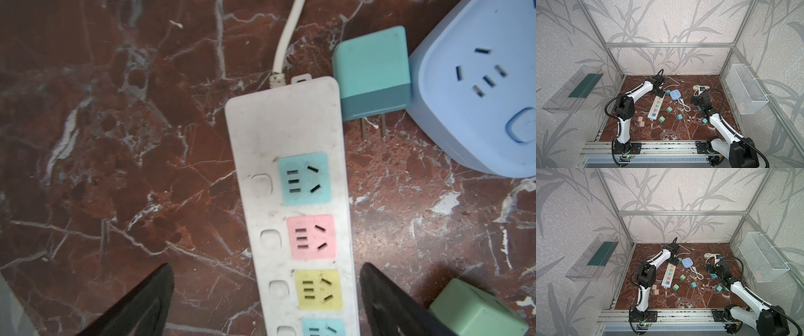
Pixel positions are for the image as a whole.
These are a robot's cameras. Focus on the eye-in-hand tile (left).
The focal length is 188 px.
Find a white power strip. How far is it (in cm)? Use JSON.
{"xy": [289, 130], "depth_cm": 13.0}
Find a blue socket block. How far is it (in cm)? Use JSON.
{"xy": [478, 116], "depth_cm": 10.8}
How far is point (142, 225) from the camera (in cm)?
20.6
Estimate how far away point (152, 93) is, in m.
0.174
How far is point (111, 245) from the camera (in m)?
0.221
